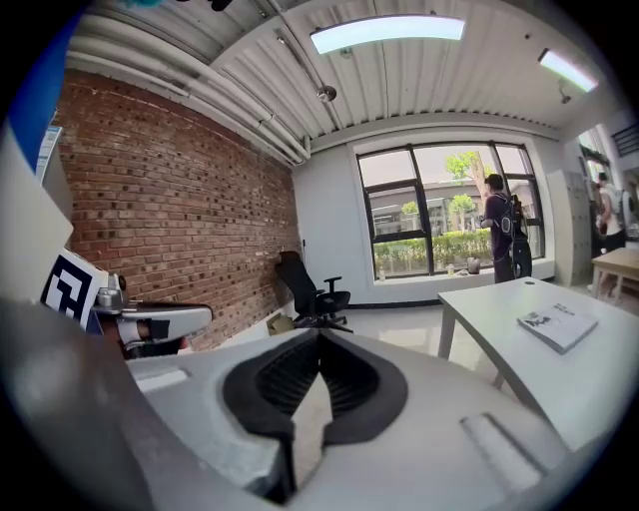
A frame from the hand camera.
How far into the scene is the spot at pixel (319, 141), counting from the camera in meters? A rough figure will do. Leave out the unit.
2.2

How far off is the spot at pixel (426, 233) from the spot at pixel (350, 320) in meters? A rough figure will do. Leave out the unit.
1.8

How far does the spot at pixel (317, 306) sit from the spot at pixel (319, 141) in meters? A rough figure will do. Leave out the unit.
2.5

Checking: how far is the spot at pixel (366, 170) from my camera right now in meters? A rough figure will do. Leave out the unit.
2.3

How far back from the lens is the spot at pixel (317, 306) in meters? A rough figure will do. Leave out the unit.
1.6

Estimate the camera's range to the spot at pixel (248, 304). I need it in meters. A rough figure will do. Leave out the unit.
1.4

Give an estimate of the distance between the spot at pixel (366, 170) and the spot at pixel (248, 304). I need it in meters. A rough figure will do. Leave out the unit.
2.7

